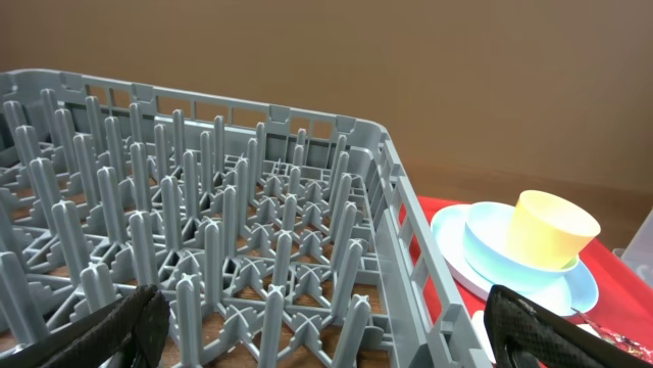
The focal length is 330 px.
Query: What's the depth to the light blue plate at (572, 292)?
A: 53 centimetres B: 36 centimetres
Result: B
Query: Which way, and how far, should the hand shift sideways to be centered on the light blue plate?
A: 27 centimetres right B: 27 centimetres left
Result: A
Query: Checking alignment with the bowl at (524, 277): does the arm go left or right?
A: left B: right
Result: B
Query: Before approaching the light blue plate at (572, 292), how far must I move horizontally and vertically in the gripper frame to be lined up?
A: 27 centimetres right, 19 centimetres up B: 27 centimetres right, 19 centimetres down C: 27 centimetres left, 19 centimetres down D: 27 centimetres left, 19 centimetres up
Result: B
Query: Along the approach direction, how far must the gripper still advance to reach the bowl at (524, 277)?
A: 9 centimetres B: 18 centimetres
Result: B
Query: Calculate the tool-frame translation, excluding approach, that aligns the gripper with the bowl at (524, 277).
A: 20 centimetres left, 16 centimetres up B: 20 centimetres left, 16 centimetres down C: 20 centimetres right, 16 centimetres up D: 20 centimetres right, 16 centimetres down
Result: D
